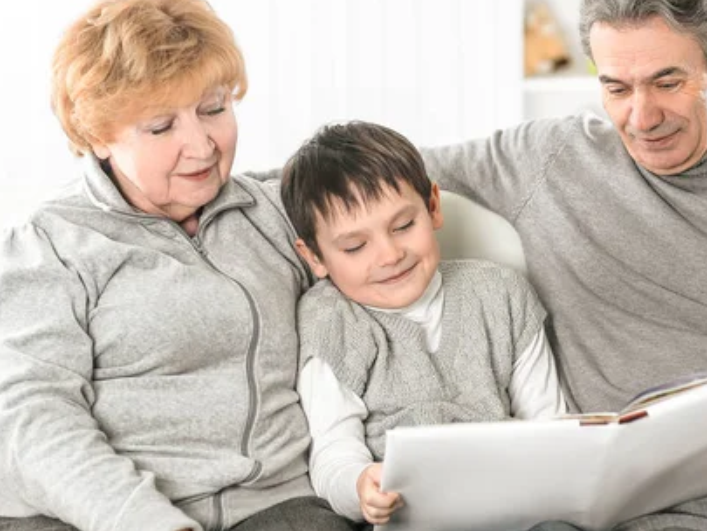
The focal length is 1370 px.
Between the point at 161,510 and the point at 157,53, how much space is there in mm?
594

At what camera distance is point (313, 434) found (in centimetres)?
183

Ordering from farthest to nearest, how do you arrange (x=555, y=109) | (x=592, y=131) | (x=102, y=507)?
(x=555, y=109)
(x=592, y=131)
(x=102, y=507)

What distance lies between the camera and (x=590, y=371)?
6.29 ft

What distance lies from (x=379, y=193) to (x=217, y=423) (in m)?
0.37

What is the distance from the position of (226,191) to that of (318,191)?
0.15m

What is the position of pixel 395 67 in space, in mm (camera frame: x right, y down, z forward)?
(103, -487, 3372)

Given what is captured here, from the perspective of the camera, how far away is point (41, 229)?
182cm

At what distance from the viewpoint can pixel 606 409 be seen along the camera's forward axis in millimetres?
1894

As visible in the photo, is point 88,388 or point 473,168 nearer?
point 88,388

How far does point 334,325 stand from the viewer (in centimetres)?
183

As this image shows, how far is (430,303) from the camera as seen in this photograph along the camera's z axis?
1.89 m

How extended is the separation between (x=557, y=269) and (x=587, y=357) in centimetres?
14

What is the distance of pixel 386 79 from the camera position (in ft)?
11.1

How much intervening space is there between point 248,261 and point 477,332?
1.08 feet

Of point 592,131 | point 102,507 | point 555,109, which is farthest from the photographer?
point 555,109

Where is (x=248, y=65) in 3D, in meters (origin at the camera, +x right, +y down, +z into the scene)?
(-0.25, -0.48, 3.29)

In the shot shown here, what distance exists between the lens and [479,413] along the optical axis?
1.83 metres

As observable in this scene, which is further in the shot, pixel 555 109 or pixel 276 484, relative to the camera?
pixel 555 109

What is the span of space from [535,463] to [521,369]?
13.0 inches

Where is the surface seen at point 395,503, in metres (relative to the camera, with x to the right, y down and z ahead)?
(0.05, 0.28, 1.61)

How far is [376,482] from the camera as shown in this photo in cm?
163

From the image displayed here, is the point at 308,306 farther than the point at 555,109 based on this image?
No
